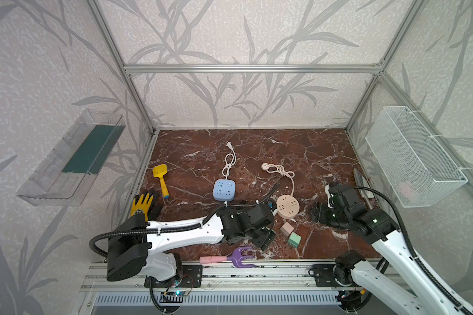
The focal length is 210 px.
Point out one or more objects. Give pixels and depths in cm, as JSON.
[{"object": "white wire mesh basket", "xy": [415, 178], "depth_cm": 78.2}, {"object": "yellow toy shovel", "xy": [159, 171], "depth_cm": 102.8}, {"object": "purple pink toy rake", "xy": [236, 257], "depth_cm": 78.2}, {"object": "green sponge in bin", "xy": [94, 151], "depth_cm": 65.2}, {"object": "white power cord with plug", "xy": [230, 158], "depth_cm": 109.6}, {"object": "pink item in basket", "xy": [404, 187], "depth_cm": 76.1}]
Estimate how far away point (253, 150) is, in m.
1.141
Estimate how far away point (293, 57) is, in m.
0.955
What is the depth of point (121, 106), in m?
0.989
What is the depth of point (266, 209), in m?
0.595
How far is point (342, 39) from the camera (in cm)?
89.6
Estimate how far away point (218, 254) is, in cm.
80.0
